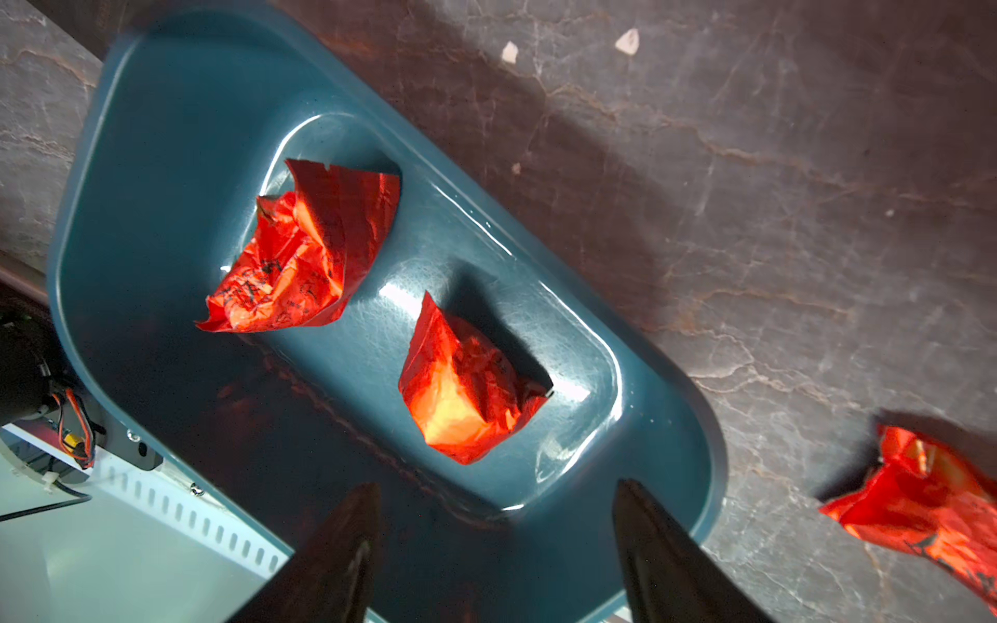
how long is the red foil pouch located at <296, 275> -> Taking its longest dimension, the red foil pouch located at <296, 275> measures about 0.077 m.
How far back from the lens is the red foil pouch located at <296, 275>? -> The distance between the camera and the red foil pouch located at <296, 275> comes out to 0.149 m.
